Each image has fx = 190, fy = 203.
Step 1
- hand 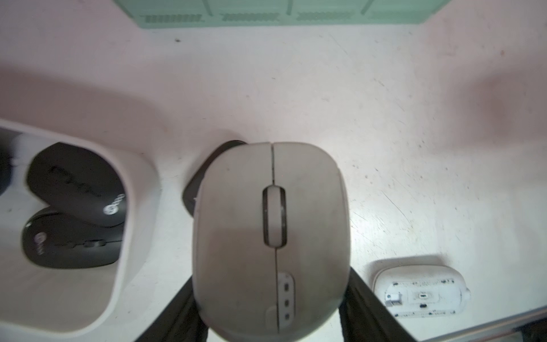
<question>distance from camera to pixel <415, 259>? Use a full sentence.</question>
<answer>The photo places pixel <415, 259> at a depth of 0.24 m.</answer>
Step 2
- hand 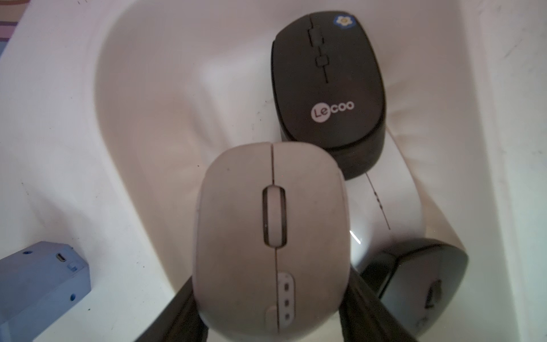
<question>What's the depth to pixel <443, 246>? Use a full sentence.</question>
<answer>Looking through the camera, pixel <443, 246> is about 0.10 m away.</answer>
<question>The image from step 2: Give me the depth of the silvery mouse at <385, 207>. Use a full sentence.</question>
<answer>Seen from the camera, the silvery mouse at <385, 207> lies at a depth of 0.12 m.</answer>
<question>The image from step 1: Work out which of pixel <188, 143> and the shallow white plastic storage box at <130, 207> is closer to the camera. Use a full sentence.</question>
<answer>Of pixel <188, 143> and the shallow white plastic storage box at <130, 207>, the camera is closer to the shallow white plastic storage box at <130, 207>.</answer>
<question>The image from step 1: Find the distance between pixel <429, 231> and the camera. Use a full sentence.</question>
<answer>Along the camera's viewing axis, pixel <429, 231> is 0.24 m out.</answer>
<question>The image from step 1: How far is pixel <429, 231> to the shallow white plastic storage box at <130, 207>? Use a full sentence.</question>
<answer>The distance of pixel <429, 231> from the shallow white plastic storage box at <130, 207> is about 0.33 m.</answer>
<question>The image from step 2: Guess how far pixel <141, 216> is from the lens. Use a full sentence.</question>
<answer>The distance from the camera to pixel <141, 216> comes out to 0.09 m.</answer>
